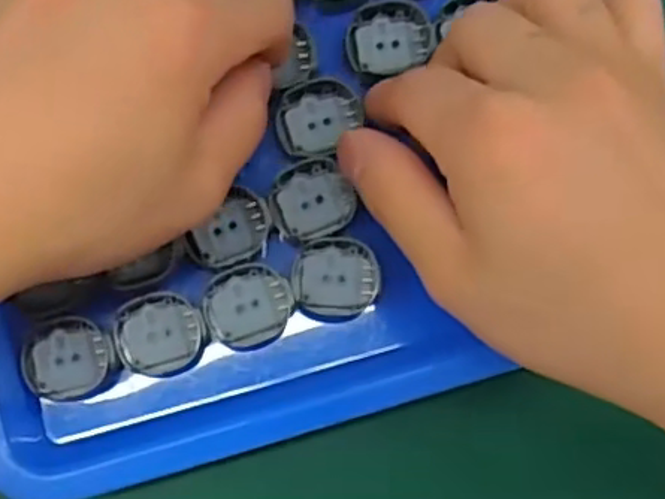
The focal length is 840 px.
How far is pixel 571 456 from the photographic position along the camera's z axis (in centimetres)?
29.7

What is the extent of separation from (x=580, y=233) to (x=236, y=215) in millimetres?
116

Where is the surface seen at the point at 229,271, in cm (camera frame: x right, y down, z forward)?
(-3.3, 0.7, 26.9)

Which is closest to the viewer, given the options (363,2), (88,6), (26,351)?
(88,6)

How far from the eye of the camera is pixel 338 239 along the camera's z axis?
277mm

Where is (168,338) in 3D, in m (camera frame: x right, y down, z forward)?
(-0.053, 0.029, 0.267)

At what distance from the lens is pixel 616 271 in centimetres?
20.5

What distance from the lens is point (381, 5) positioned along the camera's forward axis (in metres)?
0.292

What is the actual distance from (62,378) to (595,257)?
0.540 ft

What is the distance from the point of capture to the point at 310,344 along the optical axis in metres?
0.278

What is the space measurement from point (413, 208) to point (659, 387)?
0.265ft

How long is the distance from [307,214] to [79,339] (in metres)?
0.084

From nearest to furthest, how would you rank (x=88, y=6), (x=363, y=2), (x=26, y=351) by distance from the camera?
(x=88, y=6), (x=26, y=351), (x=363, y=2)

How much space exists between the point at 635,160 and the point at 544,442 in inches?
4.90

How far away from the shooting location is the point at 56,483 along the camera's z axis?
242mm

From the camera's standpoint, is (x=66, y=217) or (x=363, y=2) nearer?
(x=66, y=217)

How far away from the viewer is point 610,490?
0.969 ft

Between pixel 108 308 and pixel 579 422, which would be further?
pixel 579 422

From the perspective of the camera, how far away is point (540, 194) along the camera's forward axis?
20.8cm

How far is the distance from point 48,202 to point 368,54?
13.2cm

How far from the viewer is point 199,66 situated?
21.1 centimetres

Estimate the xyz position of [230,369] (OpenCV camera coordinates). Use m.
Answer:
(-0.033, 0.040, 0.272)

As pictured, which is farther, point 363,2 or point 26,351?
point 363,2
